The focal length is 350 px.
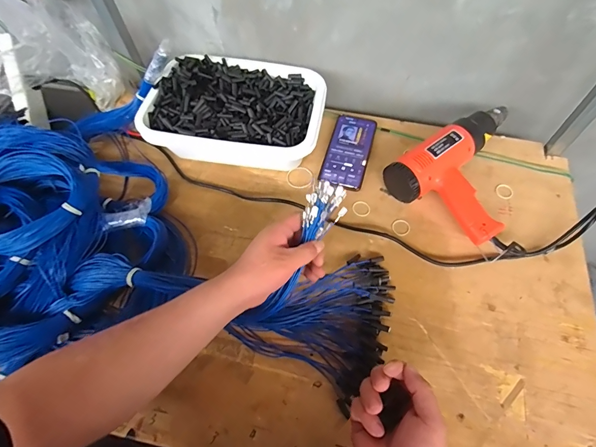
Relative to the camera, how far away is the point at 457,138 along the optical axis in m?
0.550

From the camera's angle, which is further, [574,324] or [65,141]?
[65,141]

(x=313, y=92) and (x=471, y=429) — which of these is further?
(x=313, y=92)

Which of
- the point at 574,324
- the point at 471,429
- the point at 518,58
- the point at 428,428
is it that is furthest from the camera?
the point at 518,58

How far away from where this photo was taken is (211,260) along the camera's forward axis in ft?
1.805

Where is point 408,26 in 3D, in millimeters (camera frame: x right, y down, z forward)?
(193, -343, 588)

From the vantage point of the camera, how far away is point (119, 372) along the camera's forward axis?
0.377m

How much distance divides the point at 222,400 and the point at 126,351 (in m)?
0.140

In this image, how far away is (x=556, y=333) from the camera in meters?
0.461

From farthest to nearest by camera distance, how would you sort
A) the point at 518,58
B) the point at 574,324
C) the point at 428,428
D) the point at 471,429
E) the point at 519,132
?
the point at 519,132 → the point at 518,58 → the point at 574,324 → the point at 471,429 → the point at 428,428

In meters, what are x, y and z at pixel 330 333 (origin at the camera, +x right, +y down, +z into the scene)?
(0.047, 0.154, 0.479)

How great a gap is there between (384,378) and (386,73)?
56.4cm

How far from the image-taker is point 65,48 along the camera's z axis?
0.676 metres

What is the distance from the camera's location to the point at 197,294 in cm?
41.4

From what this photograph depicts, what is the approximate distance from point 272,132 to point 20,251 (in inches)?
15.18

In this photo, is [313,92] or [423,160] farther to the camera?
[313,92]

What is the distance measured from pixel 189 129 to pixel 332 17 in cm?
32.0

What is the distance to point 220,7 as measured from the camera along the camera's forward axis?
65.2cm

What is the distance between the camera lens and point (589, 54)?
21.58 inches

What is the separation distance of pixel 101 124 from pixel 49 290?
0.318 meters

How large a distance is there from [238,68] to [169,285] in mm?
411

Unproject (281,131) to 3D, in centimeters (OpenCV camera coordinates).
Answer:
(-2.5, -15.1, 57.0)

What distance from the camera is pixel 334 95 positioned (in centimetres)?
74.4
